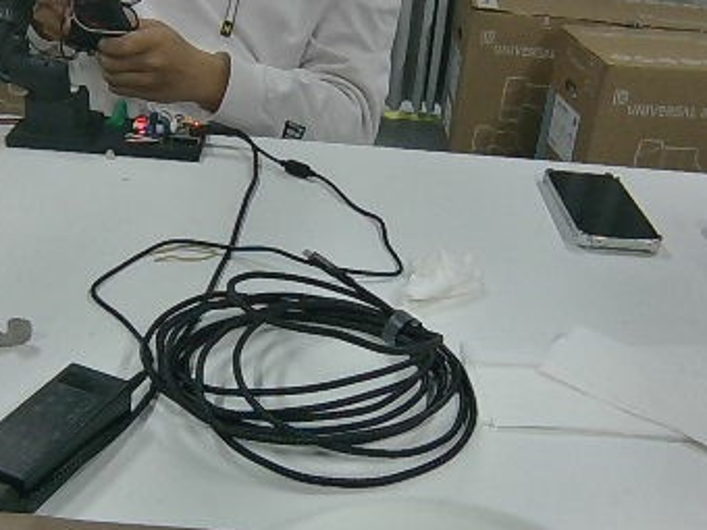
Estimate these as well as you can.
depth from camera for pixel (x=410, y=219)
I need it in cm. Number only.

90.9

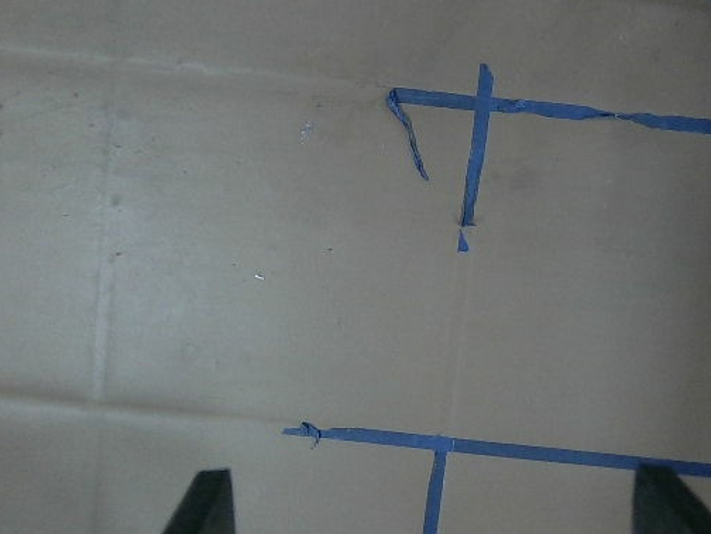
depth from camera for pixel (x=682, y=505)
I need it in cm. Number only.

12.4

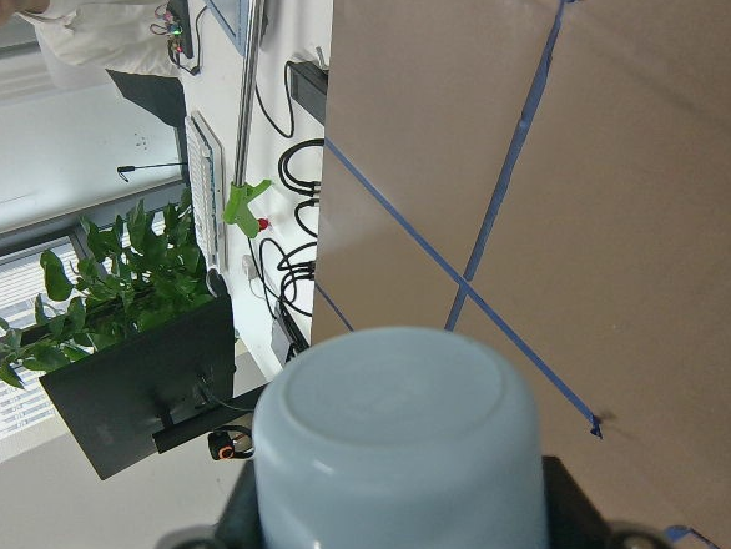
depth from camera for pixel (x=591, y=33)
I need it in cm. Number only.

32.7

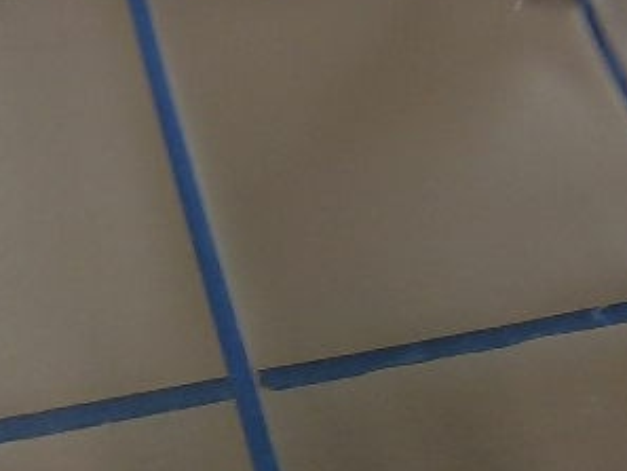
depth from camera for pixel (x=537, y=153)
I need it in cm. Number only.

42.9

